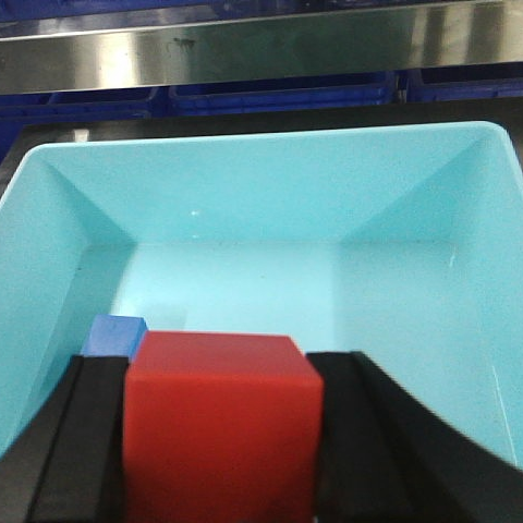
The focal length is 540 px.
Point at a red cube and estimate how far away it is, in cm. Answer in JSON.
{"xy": [222, 408], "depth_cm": 8.7}
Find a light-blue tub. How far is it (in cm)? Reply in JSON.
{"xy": [392, 244], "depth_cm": 40.3}
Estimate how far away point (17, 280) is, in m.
0.353
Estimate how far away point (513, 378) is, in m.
0.296
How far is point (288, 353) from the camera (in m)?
0.102
